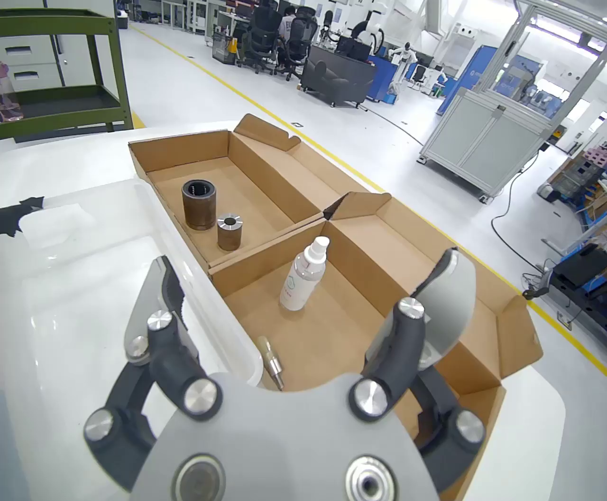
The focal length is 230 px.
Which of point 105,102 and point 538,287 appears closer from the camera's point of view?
point 105,102

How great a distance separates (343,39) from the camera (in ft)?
9.37

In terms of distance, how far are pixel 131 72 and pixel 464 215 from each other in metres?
3.57

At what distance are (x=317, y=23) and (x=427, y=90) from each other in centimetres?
329.5

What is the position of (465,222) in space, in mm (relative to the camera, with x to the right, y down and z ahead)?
(1416, -141, 1831)

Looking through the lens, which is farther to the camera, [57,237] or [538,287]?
[538,287]

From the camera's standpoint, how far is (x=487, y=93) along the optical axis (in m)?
1.83

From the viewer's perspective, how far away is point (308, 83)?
3.23 metres

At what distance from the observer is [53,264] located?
294mm

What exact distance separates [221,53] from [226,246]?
4.27 meters

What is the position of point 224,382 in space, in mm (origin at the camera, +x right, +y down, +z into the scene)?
(-19, 39, 60)

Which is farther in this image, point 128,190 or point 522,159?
point 522,159

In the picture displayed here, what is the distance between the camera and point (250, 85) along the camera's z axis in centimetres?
292.1

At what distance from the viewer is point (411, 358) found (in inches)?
2.73

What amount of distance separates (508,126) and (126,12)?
620.1 cm

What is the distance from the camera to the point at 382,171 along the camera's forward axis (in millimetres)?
2088

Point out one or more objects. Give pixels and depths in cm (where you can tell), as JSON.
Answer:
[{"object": "black bushing", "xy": [199, 205], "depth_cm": 35.2}, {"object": "clear plastic tray", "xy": [95, 266]}, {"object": "small metal cylinder", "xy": [230, 233], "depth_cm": 34.7}, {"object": "metal pin", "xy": [271, 362], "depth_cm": 26.9}, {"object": "upright spray bottle", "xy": [303, 280], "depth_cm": 27.3}]

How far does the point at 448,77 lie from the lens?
15.790 feet
